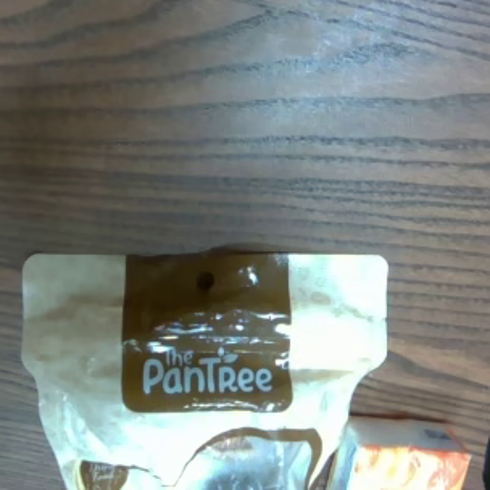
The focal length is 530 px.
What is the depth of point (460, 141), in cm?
20.9
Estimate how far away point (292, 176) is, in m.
0.213
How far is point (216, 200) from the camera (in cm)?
21.6
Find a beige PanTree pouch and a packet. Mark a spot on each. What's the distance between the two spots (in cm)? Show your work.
Beige PanTree pouch: pixel (200, 353), depth: about 21.2 cm
Packet: pixel (400, 466), depth: about 22.8 cm
Difference in the image plane: about 10.2 cm
Depth difference = 22.8 - 21.2 = 1.6 cm
Total distance = sqrt(difference in the image plane^2 + depth difference^2) = sqrt(10.2^2 + 1.6^2) = 10.3 cm
